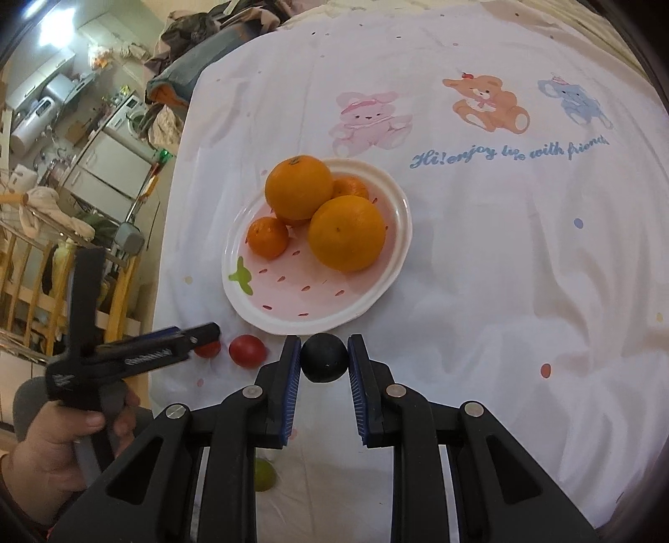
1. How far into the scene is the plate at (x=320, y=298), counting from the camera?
0.236 m.
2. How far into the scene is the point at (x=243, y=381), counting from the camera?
0.230 m.
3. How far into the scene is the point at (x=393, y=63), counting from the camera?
0.319 m.
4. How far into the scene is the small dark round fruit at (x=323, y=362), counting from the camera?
0.106 m.
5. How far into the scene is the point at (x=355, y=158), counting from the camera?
0.279 m.
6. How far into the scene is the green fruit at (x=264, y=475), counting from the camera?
0.163 m.
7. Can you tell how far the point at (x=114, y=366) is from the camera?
0.122 m.
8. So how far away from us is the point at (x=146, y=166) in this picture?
2.067 m.
